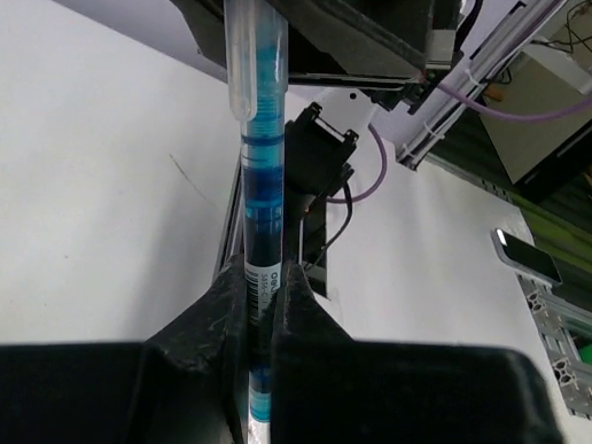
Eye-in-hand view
the surface at x=464, y=180 or the surface at x=261, y=46 farther away: The surface at x=464, y=180.
the surface at x=71, y=336 or the surface at x=305, y=363 farther away: The surface at x=71, y=336.
the surface at x=495, y=48 or the surface at x=429, y=53 farther away: The surface at x=495, y=48.
the surface at x=531, y=138 range from camera: 351.8 centimeters.
3D dist the surface at x=261, y=46 to the surface at x=305, y=363: 6.8 centimeters.
line length the surface at x=429, y=53 to the surface at x=71, y=336: 35.2 centimeters.
